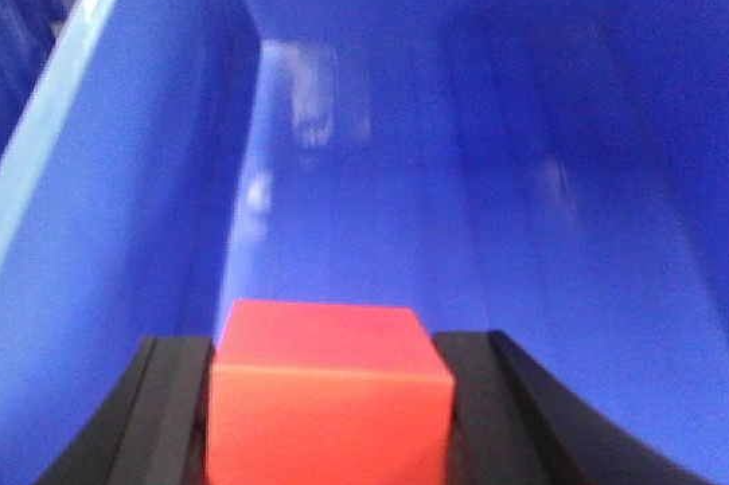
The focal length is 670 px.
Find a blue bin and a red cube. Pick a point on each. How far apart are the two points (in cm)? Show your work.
Blue bin: at (463, 112), depth ≈ 50.3 cm
Red cube: at (328, 418), depth ≈ 9.0 cm
Offset in the image plane ≈ 14.4 cm
Depth offset = 50.3 - 9.0 = 41.3 cm
Distance = √(offset in the image plane² + depth offset²) = √(14.4² + 41.3²) = 43.7 cm
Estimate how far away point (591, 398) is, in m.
0.35
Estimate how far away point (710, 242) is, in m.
0.39
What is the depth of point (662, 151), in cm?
44.6
